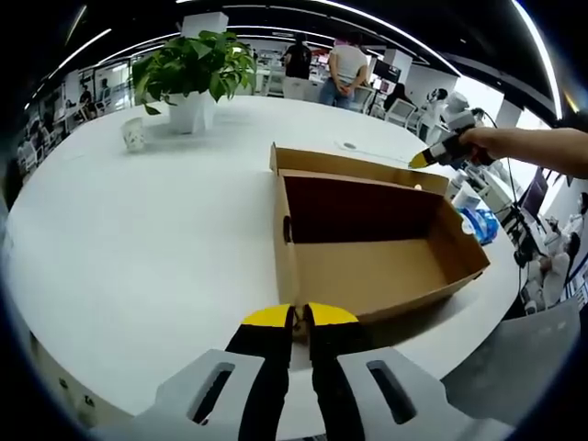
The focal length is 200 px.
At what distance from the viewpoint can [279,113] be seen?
0.679m

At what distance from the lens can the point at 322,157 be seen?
0.362m

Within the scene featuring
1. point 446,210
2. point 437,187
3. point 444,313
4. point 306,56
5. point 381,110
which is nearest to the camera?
point 444,313

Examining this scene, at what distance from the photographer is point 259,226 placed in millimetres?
270

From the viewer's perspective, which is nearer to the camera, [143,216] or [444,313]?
[444,313]

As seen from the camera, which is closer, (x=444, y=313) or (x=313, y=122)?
(x=444, y=313)

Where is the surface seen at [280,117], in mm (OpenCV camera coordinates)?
(-74, -373, 643)

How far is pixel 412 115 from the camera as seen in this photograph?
8.900 ft

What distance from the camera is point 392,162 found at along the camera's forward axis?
54.9 centimetres

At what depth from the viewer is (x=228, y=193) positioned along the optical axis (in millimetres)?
306

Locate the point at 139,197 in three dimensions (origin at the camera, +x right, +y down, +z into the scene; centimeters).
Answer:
(-29.0, -3.9, 25.8)

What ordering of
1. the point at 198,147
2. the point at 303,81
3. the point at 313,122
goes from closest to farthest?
the point at 198,147
the point at 313,122
the point at 303,81

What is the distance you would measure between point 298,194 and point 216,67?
40.5cm

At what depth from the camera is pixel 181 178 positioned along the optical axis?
31.0 cm

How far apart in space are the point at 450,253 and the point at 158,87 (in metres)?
0.706

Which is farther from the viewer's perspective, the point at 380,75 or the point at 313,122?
the point at 380,75

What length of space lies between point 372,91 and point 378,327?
2.809m

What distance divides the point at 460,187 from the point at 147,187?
0.684 m

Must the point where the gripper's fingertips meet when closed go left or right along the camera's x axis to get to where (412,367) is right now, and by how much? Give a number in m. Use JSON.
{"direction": "right", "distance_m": 0.043}

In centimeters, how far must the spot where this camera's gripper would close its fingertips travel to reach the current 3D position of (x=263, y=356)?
6.5

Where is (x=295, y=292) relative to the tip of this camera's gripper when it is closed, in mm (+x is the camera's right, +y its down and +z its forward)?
(-1, -3, -6)

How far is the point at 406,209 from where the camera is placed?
0.896ft

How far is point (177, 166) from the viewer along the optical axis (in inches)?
13.15

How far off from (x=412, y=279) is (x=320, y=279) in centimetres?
14.8

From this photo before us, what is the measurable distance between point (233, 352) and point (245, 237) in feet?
0.652

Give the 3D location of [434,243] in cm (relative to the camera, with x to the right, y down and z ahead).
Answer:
(24.8, 4.5, 29.9)

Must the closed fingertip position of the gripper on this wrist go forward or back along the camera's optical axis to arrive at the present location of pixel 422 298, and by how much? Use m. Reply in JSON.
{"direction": "forward", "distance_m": 0.027}
